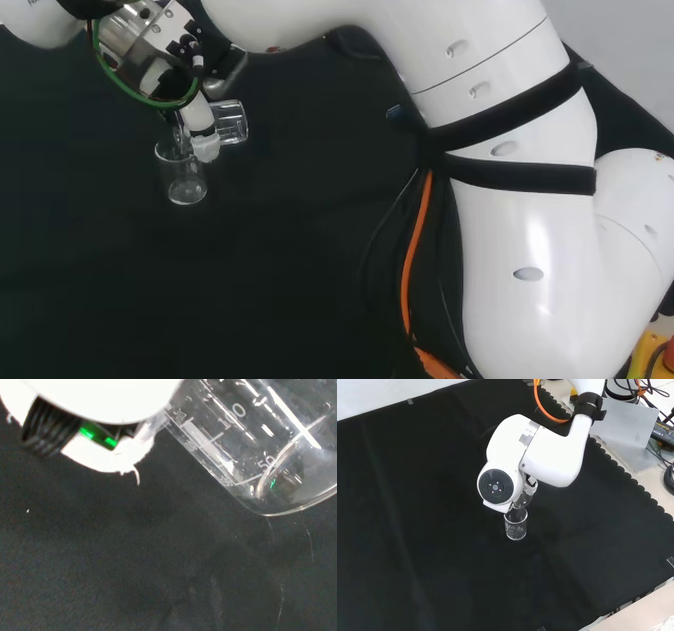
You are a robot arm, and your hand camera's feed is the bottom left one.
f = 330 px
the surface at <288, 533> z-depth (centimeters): 27.0
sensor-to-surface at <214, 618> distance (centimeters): 25.5
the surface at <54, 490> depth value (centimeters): 23.1
